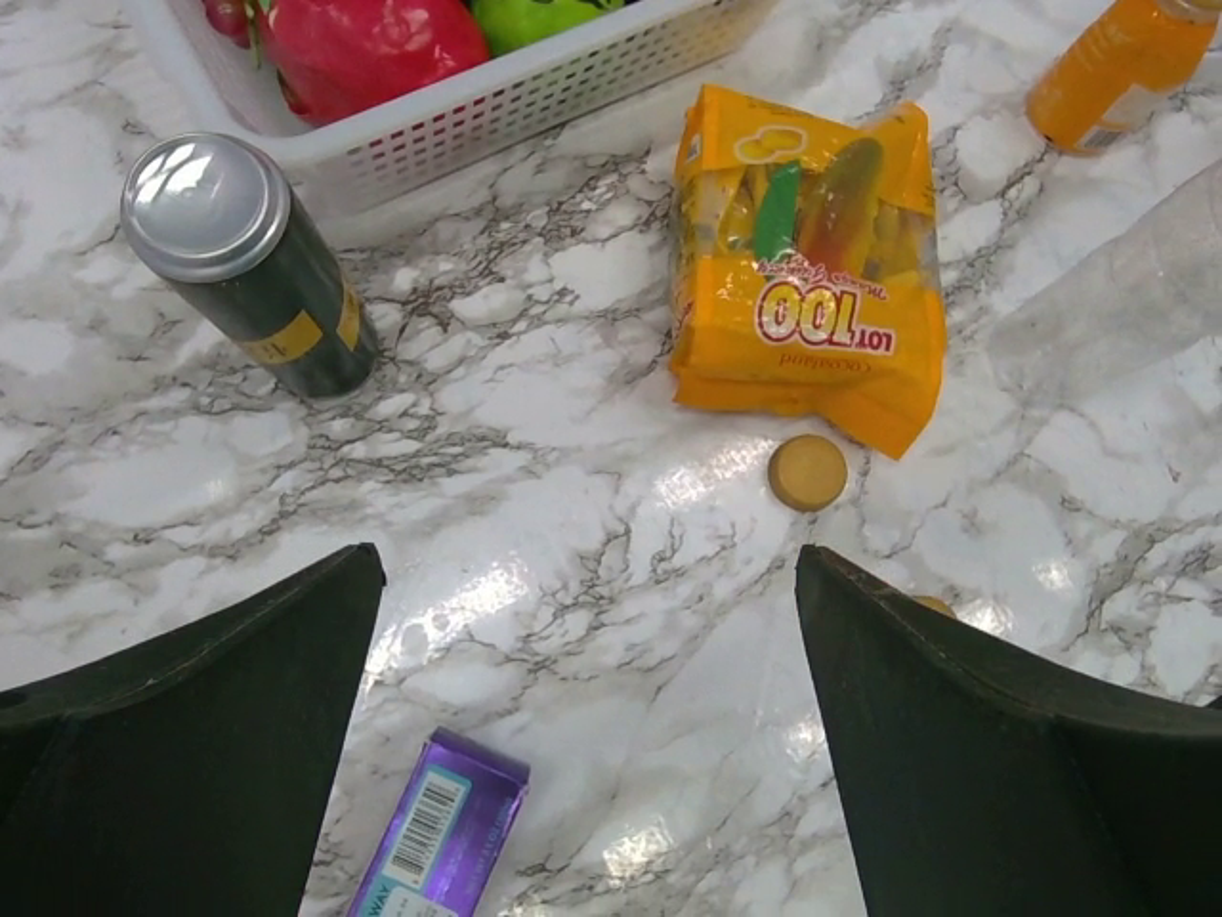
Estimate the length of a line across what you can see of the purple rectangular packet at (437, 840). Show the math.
True size ≈ 4.6 cm
Edges: (392, 820), (493, 865)
Size in the image = √((493 − 392)² + (865 − 820)²) = 111 px
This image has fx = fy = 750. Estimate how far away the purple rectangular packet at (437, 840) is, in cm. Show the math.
Depth = focal length × true size ÷ size in the image = 750 × 4.6 ÷ 111 = 31.1 cm
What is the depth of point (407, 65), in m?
0.346
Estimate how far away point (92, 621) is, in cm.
35.2
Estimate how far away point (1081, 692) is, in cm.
7.6
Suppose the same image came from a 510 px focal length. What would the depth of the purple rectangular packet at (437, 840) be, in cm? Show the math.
Depth = focal length × true size ÷ size in the image = 510 × 4.6 ÷ 111 = 21.1 cm
